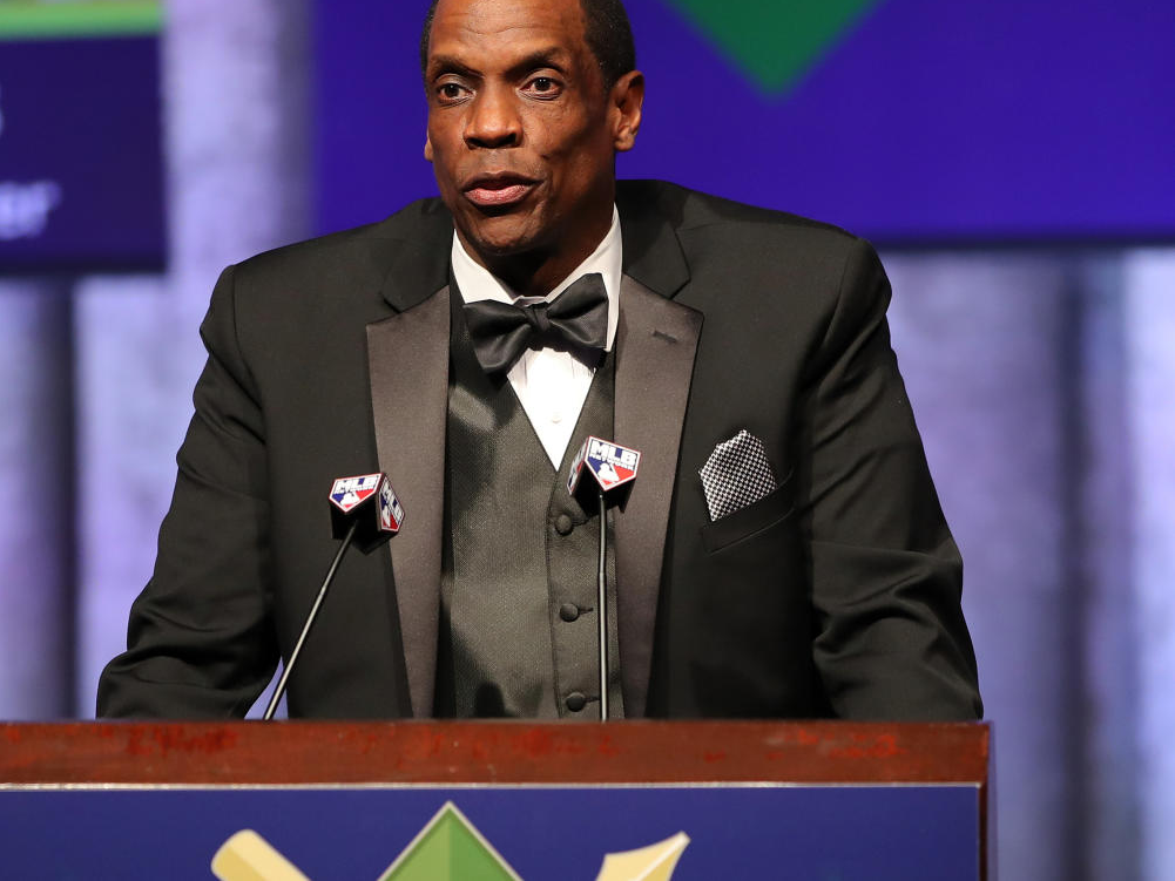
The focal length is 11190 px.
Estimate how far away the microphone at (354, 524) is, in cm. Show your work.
Edge pixels: (346, 477), (273, 719)
Real size parallel to the image plane ≈ 18.9 cm
Size in pixels = √((346 − 273)² + (719 − 477)²) = 253 px
Distance = focal length × real size ÷ size in pixels = 11190 × 18.9 ÷ 253 = 835.9 cm
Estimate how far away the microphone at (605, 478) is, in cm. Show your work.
Edge pixels: (632, 449), (599, 720)
Real size parallel to the image plane ≈ 20.4 cm
Size in pixels = √((632 − 599)² + (720 − 449)²) = 273 px
Distance = focal length × real size ÷ size in pixels = 11190 × 20.4 ÷ 273 = 836.2 cm
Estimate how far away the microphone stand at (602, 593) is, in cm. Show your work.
Edge pixels: (603, 493), (603, 722)
Real size parallel to the image plane ≈ 17.0 cm
Size in pixels = 722 − 493 = 229 px
Distance = focal length × real size ÷ size in pixels = 11190 × 17.0 ÷ 229 = 830.7 cm
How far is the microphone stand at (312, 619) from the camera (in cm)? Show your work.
Edge pixels: (354, 520), (266, 721)
Real size parallel to the image plane ≈ 16.2 cm
Size in pixels = √((354 − 266)² + (721 − 520)²) = 219 px
Distance = focal length × real size ÷ size in pixels = 11190 × 16.2 ÷ 219 = 827.8 cm
